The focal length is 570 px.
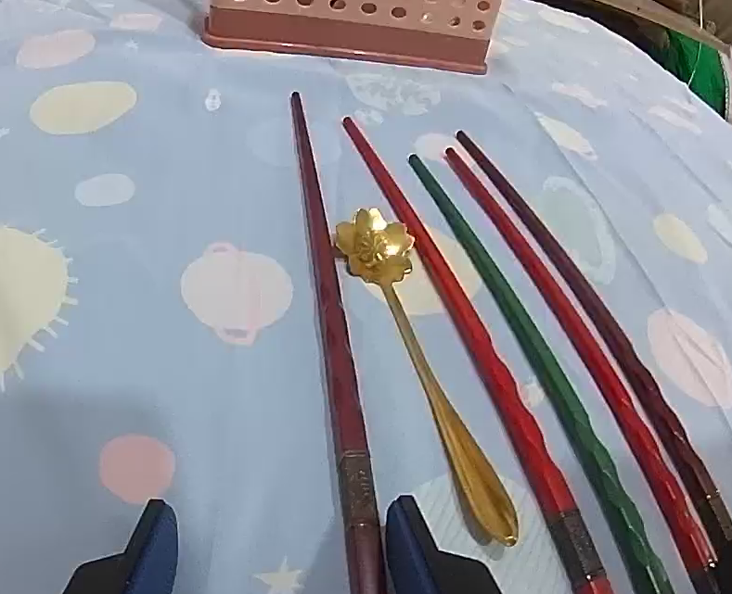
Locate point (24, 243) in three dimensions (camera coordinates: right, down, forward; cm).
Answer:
(-11.5, -2.1, 17.0)

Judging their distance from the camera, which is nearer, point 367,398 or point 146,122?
point 367,398

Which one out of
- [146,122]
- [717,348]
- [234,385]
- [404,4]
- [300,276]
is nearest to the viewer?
[234,385]

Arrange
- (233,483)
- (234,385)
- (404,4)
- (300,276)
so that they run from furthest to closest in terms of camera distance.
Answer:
1. (404,4)
2. (300,276)
3. (234,385)
4. (233,483)

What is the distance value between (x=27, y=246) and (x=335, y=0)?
9.25 inches

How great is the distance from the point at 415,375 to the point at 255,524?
64 mm

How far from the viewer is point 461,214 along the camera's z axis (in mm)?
228

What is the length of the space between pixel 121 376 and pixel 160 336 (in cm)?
1.8

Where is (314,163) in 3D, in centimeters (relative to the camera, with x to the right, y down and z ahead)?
(-2.0, -5.6, 23.4)

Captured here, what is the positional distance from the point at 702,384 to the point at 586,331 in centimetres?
5.5

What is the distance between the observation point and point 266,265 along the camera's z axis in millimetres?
184

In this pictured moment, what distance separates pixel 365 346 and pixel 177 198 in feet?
0.301

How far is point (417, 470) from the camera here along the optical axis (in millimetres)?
141

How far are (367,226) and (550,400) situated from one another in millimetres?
80

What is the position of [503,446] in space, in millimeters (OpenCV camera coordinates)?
(39, 40, 152)

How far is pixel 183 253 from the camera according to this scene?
181 millimetres

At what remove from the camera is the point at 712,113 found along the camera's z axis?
1.551ft

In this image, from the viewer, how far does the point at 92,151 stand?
0.215 metres

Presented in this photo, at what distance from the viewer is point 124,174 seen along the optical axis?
0.206 meters

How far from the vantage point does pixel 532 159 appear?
276mm

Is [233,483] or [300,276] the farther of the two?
[300,276]

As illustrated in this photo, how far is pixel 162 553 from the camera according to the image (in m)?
0.096
